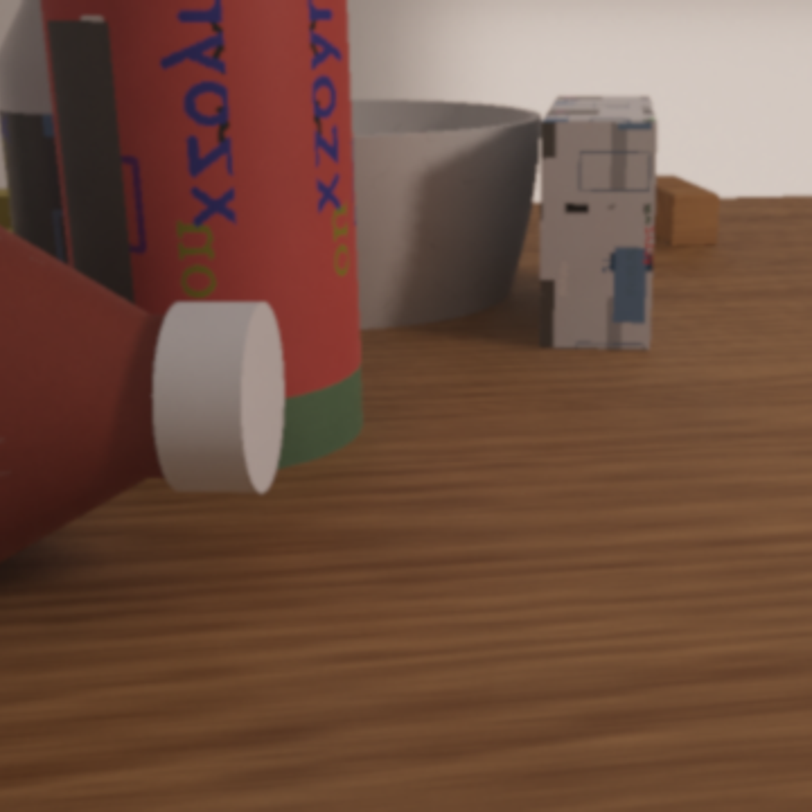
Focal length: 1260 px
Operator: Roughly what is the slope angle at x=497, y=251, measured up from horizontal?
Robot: About 77°
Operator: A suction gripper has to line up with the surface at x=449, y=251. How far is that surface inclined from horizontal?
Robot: About 78°
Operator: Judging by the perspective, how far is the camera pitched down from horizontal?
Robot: About 18°
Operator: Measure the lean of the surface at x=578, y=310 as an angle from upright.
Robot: About 0°
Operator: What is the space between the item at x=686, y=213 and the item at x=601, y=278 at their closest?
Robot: About 7.3 cm
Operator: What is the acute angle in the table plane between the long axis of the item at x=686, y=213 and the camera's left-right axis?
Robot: About 83°
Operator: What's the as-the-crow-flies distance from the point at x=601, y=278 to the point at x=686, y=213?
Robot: About 15.5 cm
